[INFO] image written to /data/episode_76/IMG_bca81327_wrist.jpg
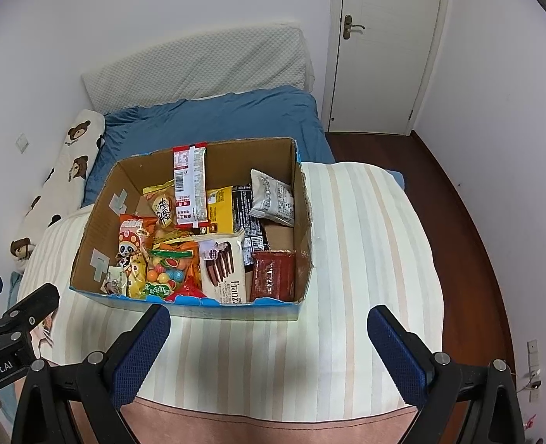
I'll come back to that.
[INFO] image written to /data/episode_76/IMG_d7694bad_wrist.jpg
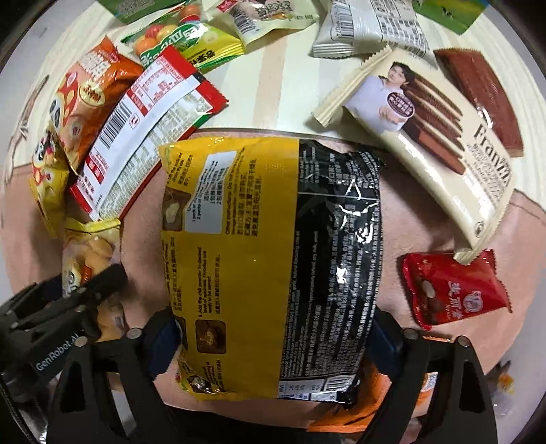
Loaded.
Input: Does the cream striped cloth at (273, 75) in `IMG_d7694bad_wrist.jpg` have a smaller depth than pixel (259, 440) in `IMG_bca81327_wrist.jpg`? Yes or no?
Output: yes
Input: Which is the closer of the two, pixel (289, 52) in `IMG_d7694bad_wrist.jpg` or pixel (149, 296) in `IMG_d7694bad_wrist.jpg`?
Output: pixel (289, 52) in `IMG_d7694bad_wrist.jpg`
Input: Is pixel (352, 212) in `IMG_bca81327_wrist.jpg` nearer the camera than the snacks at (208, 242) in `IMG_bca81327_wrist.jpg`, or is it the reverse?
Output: the snacks at (208, 242) in `IMG_bca81327_wrist.jpg`
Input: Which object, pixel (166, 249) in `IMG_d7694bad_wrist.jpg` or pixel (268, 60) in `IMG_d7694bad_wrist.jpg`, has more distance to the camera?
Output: pixel (268, 60) in `IMG_d7694bad_wrist.jpg`
